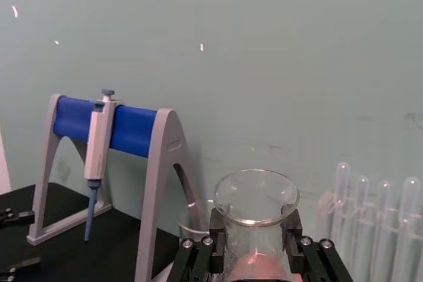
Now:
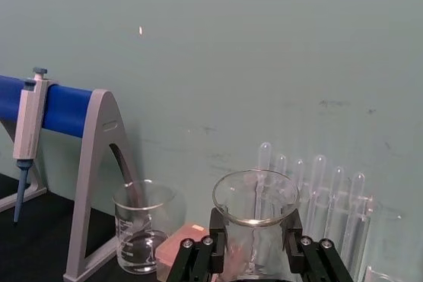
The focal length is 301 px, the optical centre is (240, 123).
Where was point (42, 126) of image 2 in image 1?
[110, 146]
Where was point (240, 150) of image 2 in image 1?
[312, 170]
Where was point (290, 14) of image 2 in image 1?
[368, 17]
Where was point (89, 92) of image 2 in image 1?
[154, 111]
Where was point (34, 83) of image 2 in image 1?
[103, 104]
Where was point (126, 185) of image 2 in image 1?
[189, 205]
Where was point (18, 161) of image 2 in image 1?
[89, 181]
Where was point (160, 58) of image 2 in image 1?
[223, 74]
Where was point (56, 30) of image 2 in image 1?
[122, 52]
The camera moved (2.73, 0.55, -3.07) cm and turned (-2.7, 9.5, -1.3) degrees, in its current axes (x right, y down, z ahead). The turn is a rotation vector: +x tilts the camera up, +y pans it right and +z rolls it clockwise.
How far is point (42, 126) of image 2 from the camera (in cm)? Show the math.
Match in image 1: (110, 146)
Lens distortion: small
Corrected for the turn = (110, 146) rotated by (2.7, -9.5, 1.3) degrees = (46, 129)
Disparity in x = 46 - 42 = 4 px, too small to triangulate
Depth ~ 45.7 cm
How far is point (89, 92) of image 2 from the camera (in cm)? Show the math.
Match in image 1: (154, 111)
Lens distortion: small
Corrected for the turn = (154, 111) rotated by (2.7, -9.5, 1.3) degrees = (97, 93)
Disparity in x = 97 - 89 = 8 px, too small to triangulate
Depth ~ 43.2 cm
